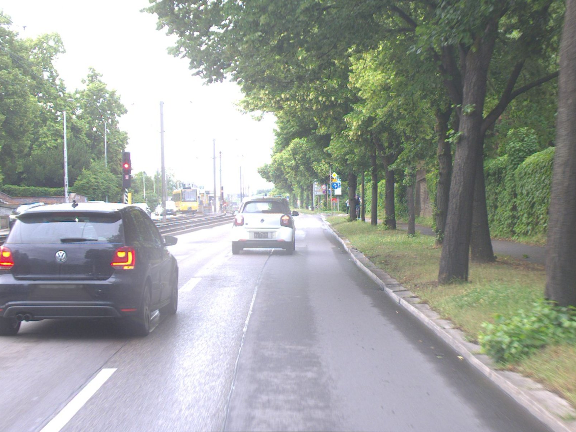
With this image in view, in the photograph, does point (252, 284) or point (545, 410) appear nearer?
point (545, 410)

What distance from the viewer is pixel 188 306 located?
55.8 ft

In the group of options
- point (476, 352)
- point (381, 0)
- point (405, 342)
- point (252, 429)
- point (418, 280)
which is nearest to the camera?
point (252, 429)

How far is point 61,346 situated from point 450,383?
13.7 feet

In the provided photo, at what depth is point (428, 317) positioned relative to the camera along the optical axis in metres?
15.5

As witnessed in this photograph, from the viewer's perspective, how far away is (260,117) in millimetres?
52318

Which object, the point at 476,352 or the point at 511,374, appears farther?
the point at 476,352

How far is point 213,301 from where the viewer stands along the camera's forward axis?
58.1 feet

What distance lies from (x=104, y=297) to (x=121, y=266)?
350mm

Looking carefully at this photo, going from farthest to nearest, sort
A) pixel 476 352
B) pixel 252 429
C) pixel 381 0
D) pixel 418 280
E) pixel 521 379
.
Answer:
pixel 381 0, pixel 418 280, pixel 476 352, pixel 521 379, pixel 252 429

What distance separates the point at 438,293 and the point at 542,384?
25.6ft

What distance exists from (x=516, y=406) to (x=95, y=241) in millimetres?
4754

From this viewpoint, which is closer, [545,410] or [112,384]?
[545,410]

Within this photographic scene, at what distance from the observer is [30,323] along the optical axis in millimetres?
11953

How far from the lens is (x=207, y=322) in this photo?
1499cm

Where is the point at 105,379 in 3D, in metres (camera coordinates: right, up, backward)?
(-1.51, -1.35, -10.20)

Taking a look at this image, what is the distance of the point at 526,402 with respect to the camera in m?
9.13

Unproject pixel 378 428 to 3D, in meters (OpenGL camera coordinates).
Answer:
(0.61, -1.41, -8.24)

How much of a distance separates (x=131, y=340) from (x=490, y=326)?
12.2 ft

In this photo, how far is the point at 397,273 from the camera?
2293 cm

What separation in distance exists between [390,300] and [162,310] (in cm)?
671

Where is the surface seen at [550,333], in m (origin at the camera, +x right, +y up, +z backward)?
(2.24, -0.99, -10.54)

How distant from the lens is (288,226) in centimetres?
3169
